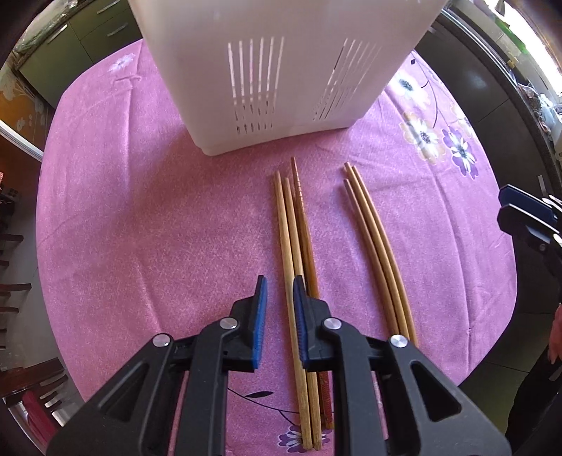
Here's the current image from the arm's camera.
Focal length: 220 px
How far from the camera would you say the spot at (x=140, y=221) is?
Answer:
Around 13.9 cm.
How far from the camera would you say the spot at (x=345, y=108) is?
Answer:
Around 13.1 cm.
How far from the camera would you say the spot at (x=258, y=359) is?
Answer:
Around 6.7 cm.
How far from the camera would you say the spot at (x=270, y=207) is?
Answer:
Around 14.8 cm.
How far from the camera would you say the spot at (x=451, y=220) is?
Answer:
Around 16.3 cm.
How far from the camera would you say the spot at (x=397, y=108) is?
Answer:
Around 17.9 cm.
